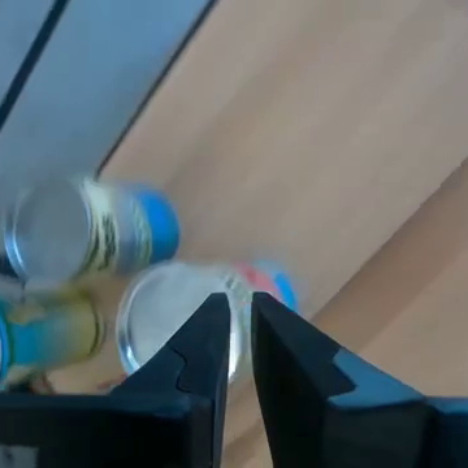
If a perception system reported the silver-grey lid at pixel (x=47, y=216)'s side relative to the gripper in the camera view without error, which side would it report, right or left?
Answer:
left
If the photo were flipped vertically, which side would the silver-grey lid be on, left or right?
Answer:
left
